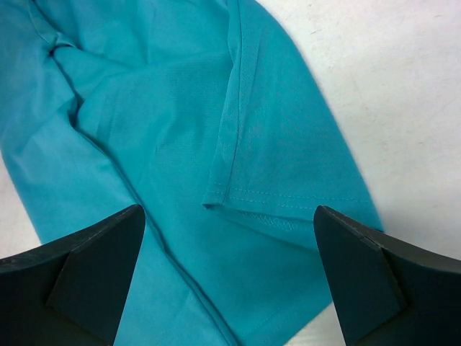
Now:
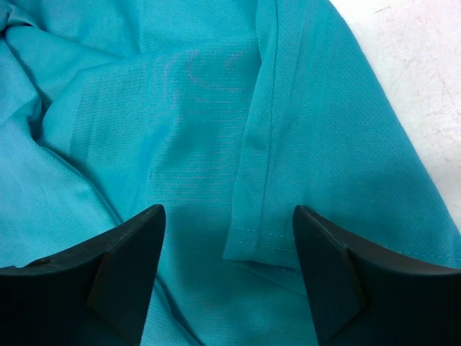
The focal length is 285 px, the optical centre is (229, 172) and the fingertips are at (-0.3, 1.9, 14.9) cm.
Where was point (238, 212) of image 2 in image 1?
[214, 173]
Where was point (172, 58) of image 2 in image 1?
[169, 68]
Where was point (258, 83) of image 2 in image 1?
[230, 84]
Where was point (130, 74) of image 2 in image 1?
[140, 79]
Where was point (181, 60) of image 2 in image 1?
[175, 69]
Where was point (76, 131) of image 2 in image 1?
[102, 120]
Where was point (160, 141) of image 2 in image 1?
[161, 127]
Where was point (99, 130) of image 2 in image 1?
[117, 119]
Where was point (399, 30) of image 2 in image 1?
[326, 46]
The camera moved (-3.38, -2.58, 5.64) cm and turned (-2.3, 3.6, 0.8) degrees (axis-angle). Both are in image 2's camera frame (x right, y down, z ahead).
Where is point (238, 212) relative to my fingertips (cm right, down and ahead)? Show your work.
Match in image 1: (214, 173)
Lens distortion: small
With the camera's turn undone = (214, 173) rotated by (2.3, -3.6, -0.8) degrees = (196, 162)
Disparity in y = 162 − 212 = -50 px
Pixels from centre = 162 − 172 = -10 px
Depth = (focal length × move down − pixels from centre × move ahead) / disparity = (285 × (-2.58) − (-10) × 5.64) / (-50) = (-735.3 − (-56.4)) / (-50) = -678.9 / (-50) = 13.6 cm
Right of the camera = (x − centre x) × depth / focal length = (238 − 229) × 13.6 / 285 = 0.4 cm
Down from the camera = (y − centre y) × depth / focal length = (212 − 172) × 13.6 / 285 = 1.9 cm
From the fingertips = (right, down, depth) − fingertips = (0.4, 1.9, 13.6) − (-0.3, 1.9, 14.9) = (0.7, 0.0, -1.3) cm
Between the fingers? yes
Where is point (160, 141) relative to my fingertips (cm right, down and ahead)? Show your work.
Match in image 1: (161, 127)
Lens distortion: small
With the camera's turn undone = (161, 127) rotated by (2.3, -3.6, -0.8) degrees = (140, 115)
Disparity in y = 115 − 141 = -26 px
Pixels from centre = 115 − 172 = -57 px
Depth = (focal length × move down − pixels from centre × move ahead) / disparity = (285 × (-2.58) − (-57) × 5.64) / (-26) = (-735.3 − (-321.48)) / (-26) = -413.82 / (-26) = 15.9 cm
Right of the camera = (x − centre x) × depth / focal length = (160 − 229) × 15.9 / 285 = -3.8 cm
Down from the camera = (y − centre y) × depth / focal length = (141 − 172) × 15.9 / 285 = -1.7 cm
From the fingertips = (right, down, depth) − fingertips = (-3.8, -1.7, 15.9) − (-0.3, 1.9, 14.9) = (-3.5, -3.6, 1.0) cm
Between the fingers? no
